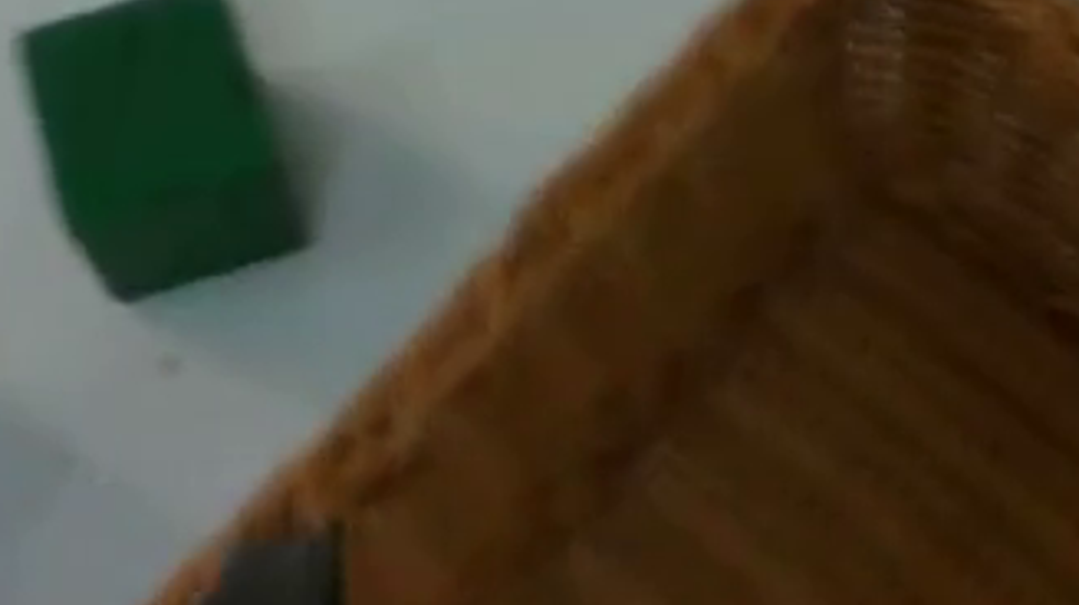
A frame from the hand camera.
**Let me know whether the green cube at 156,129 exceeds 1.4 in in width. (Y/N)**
Y

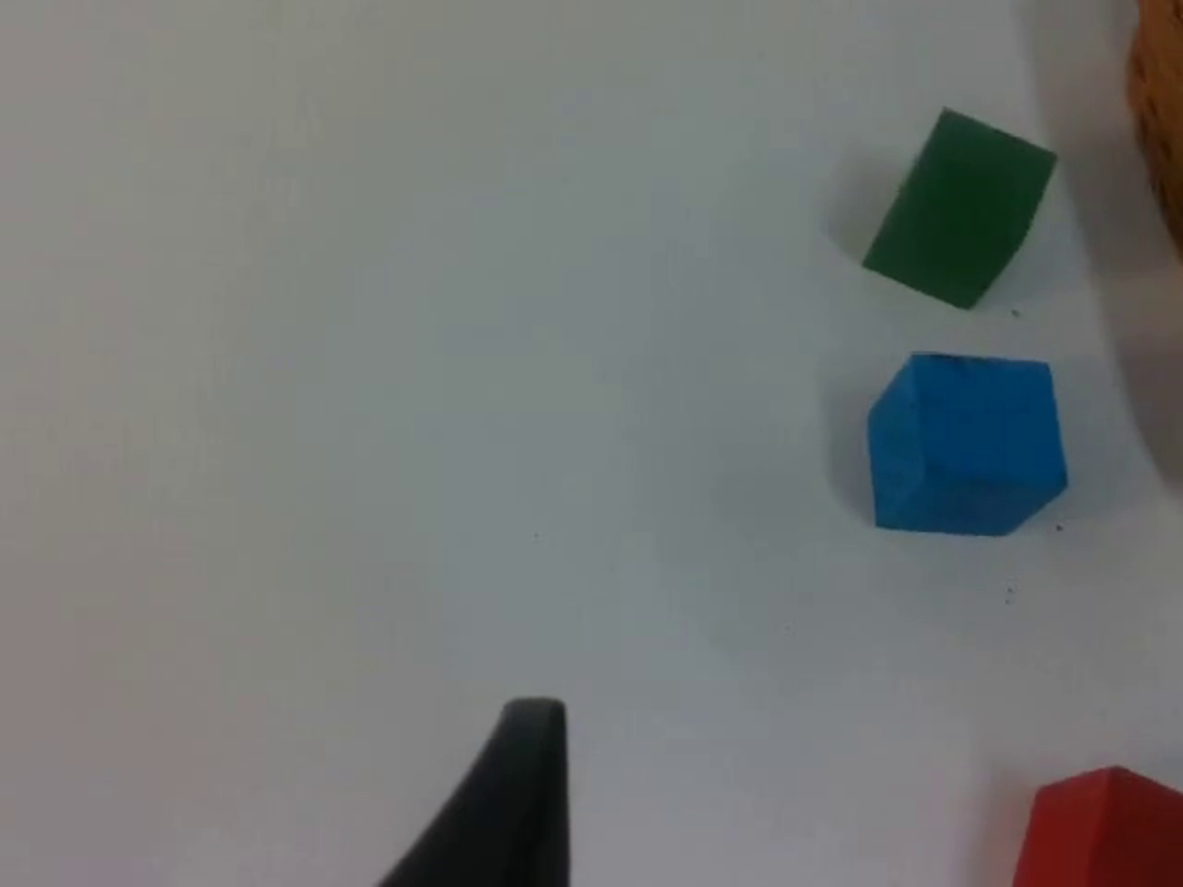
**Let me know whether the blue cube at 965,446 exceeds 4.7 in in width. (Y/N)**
N

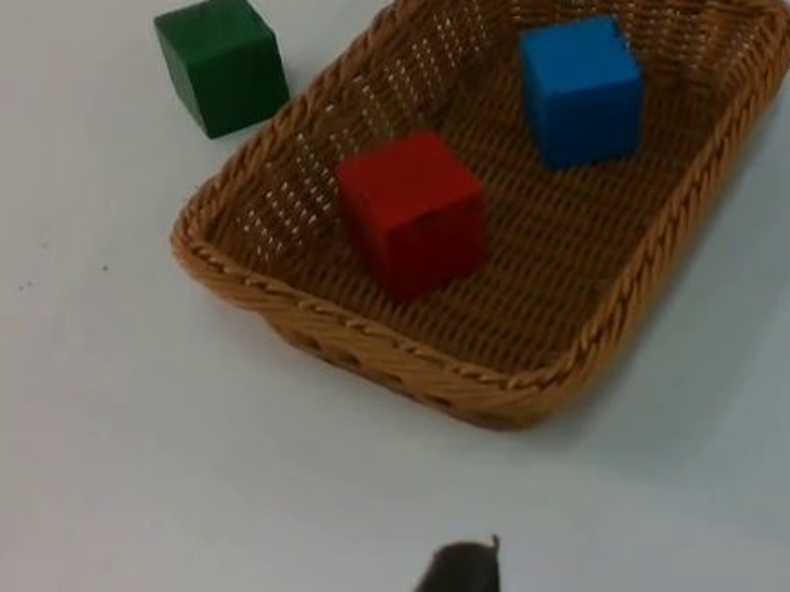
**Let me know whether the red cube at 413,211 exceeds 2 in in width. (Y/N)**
Y

